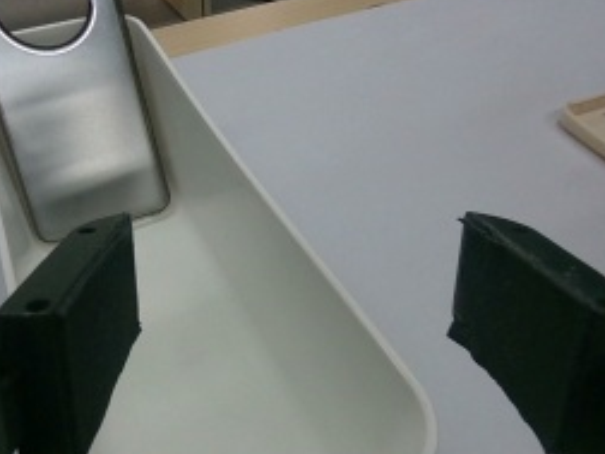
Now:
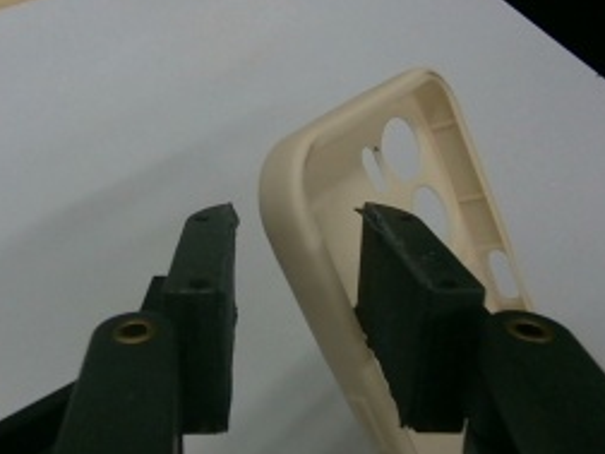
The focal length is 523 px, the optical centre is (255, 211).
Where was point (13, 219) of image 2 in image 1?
[371, 101]
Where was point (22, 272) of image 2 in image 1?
[383, 122]
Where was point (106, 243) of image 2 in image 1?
[428, 114]
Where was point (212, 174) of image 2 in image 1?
[485, 89]
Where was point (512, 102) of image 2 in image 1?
out of view
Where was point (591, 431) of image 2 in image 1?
on the gripper
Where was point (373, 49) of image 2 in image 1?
[583, 36]
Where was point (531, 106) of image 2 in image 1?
out of view
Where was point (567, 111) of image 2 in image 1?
out of view
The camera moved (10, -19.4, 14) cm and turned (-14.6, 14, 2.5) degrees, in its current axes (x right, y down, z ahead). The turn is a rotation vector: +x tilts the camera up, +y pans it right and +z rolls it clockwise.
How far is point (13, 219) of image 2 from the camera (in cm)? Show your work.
Same point in image 1: (371, 101)
Lens distortion: small
With the camera's turn undone = (371, 101) rotated by (14.6, -14, -2.5) degrees = (237, -48)
Disparity in y = -48 − 219 = -267 px
Pixels from centre = -48 − 211 = -259 px
Depth = (focal length × move down − pixels from centre × move ahead) ÷ disparity = (523 × (-19.4) − (-259) × 14) ÷ (-267) = (-10146.2 − (-3626)) ÷ (-267) = -6520.2 ÷ (-267) = 24.4 cm
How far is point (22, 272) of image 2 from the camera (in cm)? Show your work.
Same point in image 1: (383, 122)
Lens distortion: small
With the camera's turn undone = (383, 122) rotated by (14.6, -14, -2.5) degrees = (250, -23)
Disparity in y = -23 − 272 = -295 px
Pixels from centre = -23 − 211 = -234 px
Depth = (focal length × move down − pixels from centre × move ahead) ÷ disparity = (523 × (-19.4) − (-234) × 14) ÷ (-295) = (-10146.2 − (-3276)) ÷ (-295) = -6870.2 ÷ (-295) = 23.3 cm
